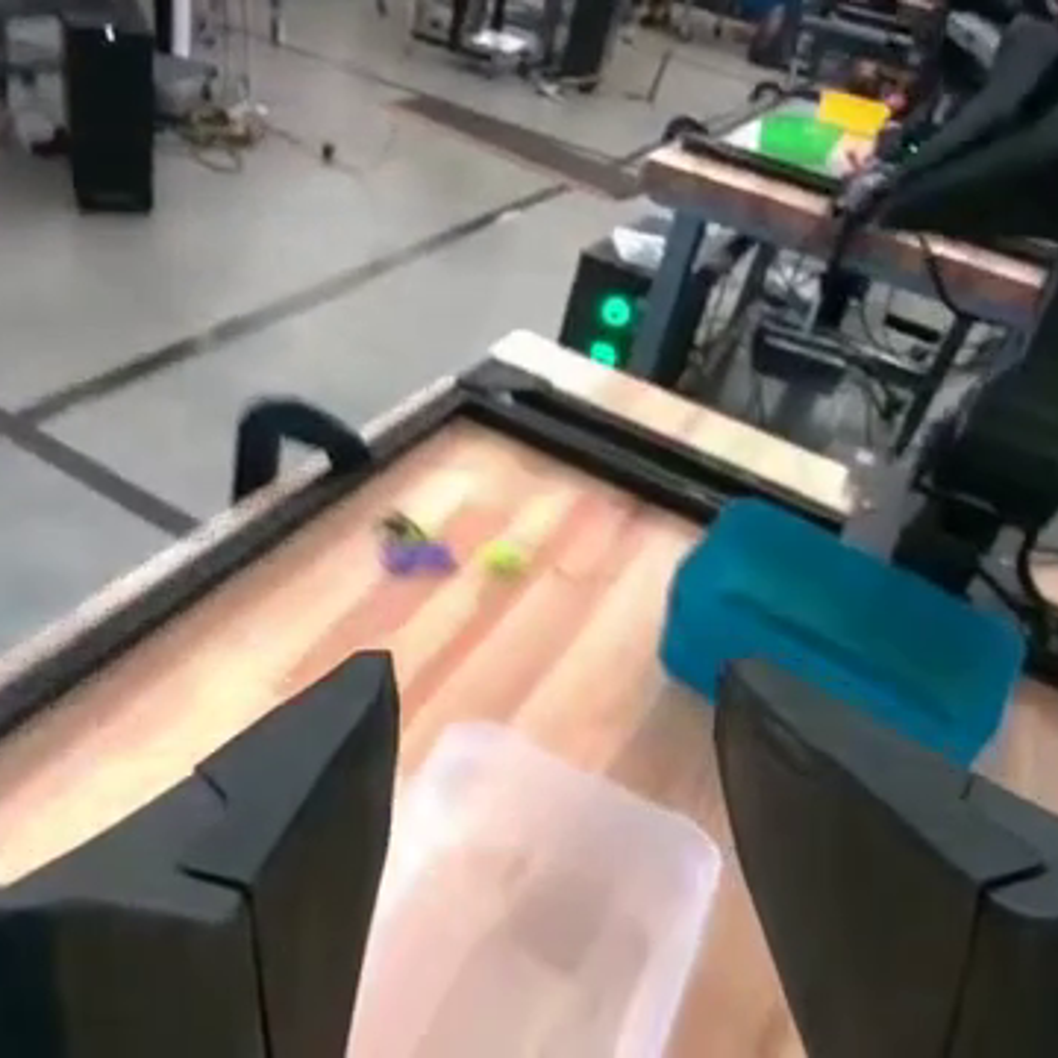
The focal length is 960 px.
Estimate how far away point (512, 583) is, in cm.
60.9
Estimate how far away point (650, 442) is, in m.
0.75
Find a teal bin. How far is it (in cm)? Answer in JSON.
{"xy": [844, 624], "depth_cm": 59.1}
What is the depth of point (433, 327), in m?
2.89
